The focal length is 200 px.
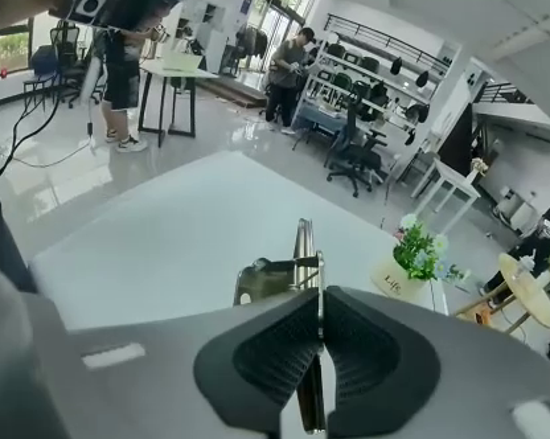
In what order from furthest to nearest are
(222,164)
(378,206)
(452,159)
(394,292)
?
1. (452,159)
2. (378,206)
3. (222,164)
4. (394,292)

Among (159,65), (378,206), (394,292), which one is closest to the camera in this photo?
(394,292)

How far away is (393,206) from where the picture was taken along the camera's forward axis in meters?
2.29

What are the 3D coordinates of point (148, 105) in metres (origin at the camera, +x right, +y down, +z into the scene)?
(-1.976, -1.600, 2.593)

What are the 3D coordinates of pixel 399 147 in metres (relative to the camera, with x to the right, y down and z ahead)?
(1.710, -0.987, 2.294)

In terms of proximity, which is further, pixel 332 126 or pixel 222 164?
pixel 332 126

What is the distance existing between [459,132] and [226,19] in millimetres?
6795

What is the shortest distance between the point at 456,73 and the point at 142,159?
4.23 meters

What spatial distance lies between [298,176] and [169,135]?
63.07 inches

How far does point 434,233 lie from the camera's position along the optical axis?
2096 mm

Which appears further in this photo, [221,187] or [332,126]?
[332,126]

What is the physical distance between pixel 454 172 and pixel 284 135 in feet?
8.86

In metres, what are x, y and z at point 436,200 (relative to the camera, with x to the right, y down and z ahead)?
(2.929, -0.276, 2.888)

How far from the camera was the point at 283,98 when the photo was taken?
309.5 cm

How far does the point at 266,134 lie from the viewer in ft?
9.65

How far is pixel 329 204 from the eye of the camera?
1.979 feet

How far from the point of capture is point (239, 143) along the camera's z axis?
99.04 inches

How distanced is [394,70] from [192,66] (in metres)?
2.57

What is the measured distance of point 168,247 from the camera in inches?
14.74

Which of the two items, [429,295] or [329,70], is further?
[329,70]

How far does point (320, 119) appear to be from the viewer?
7.464 feet

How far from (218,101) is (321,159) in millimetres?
2397

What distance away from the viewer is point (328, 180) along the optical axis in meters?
2.36
